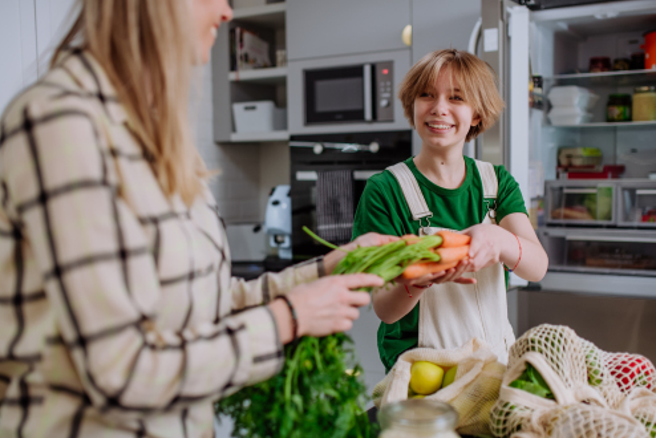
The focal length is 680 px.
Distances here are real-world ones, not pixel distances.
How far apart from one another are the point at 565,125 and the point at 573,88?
0.15 metres

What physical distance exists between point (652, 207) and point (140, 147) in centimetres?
258

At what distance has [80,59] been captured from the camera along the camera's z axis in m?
0.75

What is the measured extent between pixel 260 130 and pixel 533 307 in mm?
1736

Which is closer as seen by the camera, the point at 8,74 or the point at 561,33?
the point at 8,74

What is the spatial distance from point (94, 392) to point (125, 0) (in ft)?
1.39

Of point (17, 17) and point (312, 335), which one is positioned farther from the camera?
point (17, 17)

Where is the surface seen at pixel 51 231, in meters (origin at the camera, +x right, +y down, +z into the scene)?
(-0.27, 0.01, 0.66)

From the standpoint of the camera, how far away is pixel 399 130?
3.22 m

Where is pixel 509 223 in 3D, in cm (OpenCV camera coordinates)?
(43, 1, 160)

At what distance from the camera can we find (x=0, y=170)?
71cm

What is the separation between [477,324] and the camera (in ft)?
4.96

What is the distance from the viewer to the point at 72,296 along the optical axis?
0.66 meters

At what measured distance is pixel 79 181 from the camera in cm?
67

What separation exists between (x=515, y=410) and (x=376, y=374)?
2276 mm

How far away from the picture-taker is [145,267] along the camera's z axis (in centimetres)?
70

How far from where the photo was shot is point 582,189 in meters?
2.89

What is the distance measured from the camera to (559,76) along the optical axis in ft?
9.35

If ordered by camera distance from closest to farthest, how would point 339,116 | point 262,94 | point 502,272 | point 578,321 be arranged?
point 502,272
point 578,321
point 339,116
point 262,94

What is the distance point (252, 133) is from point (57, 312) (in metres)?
3.09

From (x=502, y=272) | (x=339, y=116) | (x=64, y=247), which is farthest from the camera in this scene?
(x=339, y=116)

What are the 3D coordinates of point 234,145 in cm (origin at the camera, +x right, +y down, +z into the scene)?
(-55, -43, 401)
